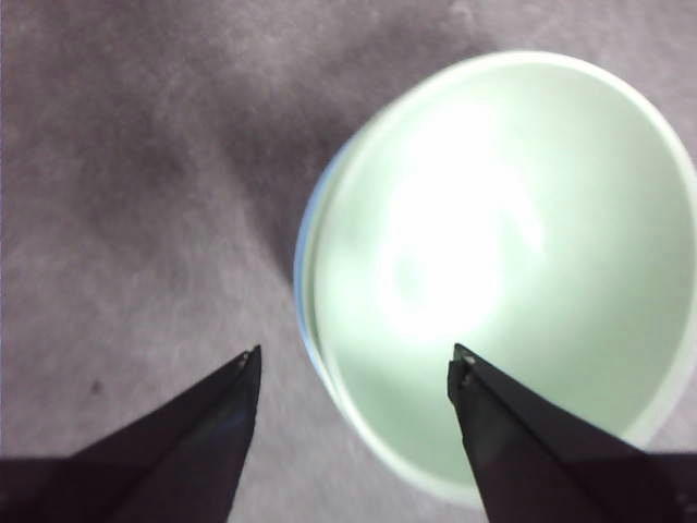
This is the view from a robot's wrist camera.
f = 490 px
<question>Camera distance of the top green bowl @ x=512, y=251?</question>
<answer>~23.6 centimetres</answer>
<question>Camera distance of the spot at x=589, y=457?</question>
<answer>~7.7 centimetres</answer>
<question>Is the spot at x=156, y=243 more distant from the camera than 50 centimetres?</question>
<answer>no</answer>
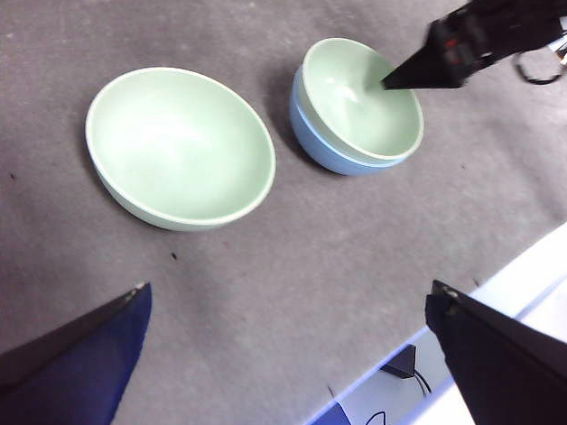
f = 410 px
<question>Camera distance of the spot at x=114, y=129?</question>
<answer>~31.3 centimetres</answer>
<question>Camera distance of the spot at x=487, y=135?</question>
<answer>~60.0 centimetres</answer>
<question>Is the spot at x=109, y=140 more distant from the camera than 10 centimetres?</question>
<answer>yes</answer>
